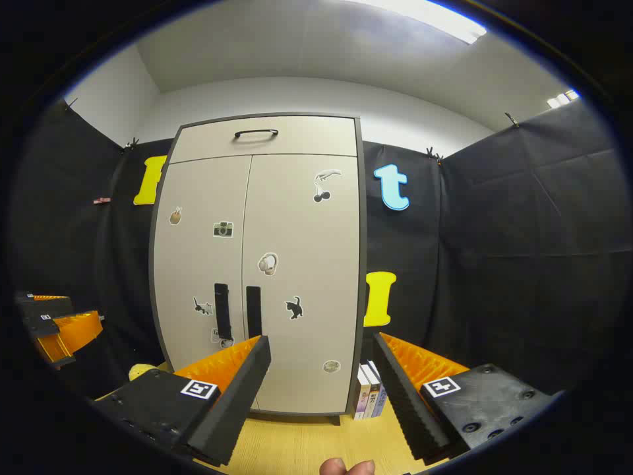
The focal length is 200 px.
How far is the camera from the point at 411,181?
36.57 inches

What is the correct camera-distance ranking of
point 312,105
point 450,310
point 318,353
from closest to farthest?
point 318,353 → point 450,310 → point 312,105

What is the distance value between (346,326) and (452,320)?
74.9 cm

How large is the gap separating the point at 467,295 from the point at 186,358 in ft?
3.771

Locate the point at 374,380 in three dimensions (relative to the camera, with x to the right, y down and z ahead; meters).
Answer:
(0.168, 0.464, 0.408)

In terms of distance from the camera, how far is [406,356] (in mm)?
89

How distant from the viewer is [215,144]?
1.455ft

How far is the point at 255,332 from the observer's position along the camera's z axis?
384mm

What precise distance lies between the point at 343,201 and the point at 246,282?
0.957ft

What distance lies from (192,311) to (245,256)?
0.222 meters

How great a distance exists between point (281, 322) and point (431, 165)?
1.170m

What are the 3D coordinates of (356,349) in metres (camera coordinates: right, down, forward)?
(0.094, 0.296, 0.389)

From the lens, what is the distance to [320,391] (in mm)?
363

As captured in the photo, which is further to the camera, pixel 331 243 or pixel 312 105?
pixel 312 105

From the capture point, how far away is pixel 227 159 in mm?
440

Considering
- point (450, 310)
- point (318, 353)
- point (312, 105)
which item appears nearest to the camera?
point (318, 353)

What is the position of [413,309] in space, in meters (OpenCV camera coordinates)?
(0.480, 0.393, 0.833)

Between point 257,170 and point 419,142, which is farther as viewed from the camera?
point 419,142

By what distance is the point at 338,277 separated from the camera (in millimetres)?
417

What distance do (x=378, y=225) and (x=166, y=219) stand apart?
83.2 centimetres

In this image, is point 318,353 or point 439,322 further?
point 439,322

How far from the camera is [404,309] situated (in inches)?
32.84

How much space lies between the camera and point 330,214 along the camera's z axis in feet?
1.421
